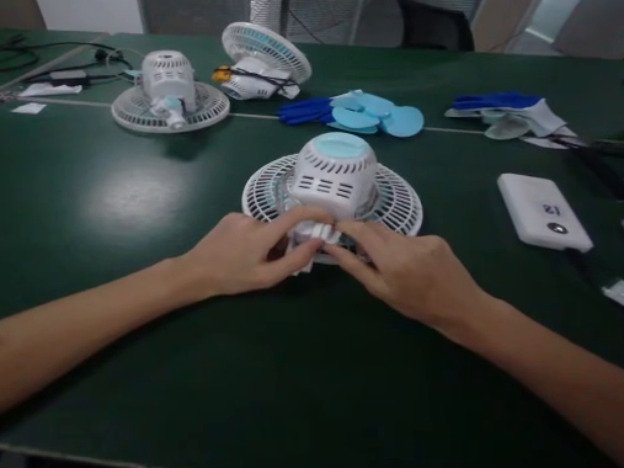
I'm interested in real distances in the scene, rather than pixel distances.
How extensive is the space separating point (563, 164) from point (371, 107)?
0.336 metres

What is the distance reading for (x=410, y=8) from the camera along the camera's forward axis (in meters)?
1.378

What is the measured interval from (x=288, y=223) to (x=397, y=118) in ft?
1.492

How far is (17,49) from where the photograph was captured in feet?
2.704

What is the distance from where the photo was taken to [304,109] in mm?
683

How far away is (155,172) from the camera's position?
2.149 ft

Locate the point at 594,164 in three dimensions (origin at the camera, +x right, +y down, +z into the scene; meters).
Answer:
(0.469, -0.160, 0.697)

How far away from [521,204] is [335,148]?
0.976 feet

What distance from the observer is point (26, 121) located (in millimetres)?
613

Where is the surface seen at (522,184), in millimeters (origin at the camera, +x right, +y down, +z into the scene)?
(289, -95, 578)

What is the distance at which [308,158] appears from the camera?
1.279ft

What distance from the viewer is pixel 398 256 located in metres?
0.367

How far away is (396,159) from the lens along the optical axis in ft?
2.085

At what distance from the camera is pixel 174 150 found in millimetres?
594

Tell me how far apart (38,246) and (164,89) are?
1.608ft

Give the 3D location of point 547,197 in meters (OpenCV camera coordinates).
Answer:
(0.308, -0.070, 0.561)
